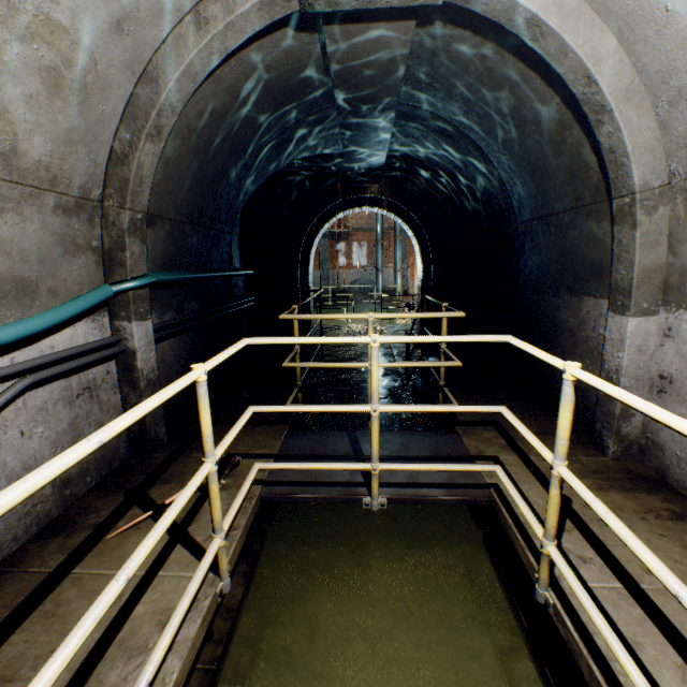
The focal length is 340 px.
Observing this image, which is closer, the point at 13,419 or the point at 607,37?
the point at 13,419

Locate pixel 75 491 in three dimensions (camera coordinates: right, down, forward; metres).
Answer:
(-2.06, 1.14, 2.64)

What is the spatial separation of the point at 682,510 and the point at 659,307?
58.7 inches

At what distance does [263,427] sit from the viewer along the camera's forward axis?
12.3ft

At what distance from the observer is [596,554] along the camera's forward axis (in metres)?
2.05

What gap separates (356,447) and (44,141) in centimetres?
327

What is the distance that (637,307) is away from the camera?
2.73 m

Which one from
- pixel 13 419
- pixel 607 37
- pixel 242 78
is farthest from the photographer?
pixel 242 78

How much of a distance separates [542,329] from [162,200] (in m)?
4.76

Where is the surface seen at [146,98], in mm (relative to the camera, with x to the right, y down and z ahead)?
(-1475, -1837, 2572)

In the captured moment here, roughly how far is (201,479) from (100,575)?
3.41 ft

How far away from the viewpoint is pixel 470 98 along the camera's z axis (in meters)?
3.97

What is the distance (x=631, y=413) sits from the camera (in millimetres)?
2926

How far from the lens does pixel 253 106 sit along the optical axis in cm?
391

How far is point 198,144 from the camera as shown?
143 inches

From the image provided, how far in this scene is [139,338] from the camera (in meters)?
3.04

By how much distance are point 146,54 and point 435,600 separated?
4.74 meters

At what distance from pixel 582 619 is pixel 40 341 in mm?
3573

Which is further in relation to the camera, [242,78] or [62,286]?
[242,78]

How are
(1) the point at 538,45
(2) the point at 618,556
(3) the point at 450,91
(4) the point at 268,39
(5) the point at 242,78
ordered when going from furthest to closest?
1. (3) the point at 450,91
2. (5) the point at 242,78
3. (4) the point at 268,39
4. (1) the point at 538,45
5. (2) the point at 618,556

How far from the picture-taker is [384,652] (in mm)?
2461

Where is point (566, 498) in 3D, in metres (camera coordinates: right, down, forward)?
(1.65, 1.15, 2.54)

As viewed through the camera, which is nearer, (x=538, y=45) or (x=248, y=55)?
(x=538, y=45)
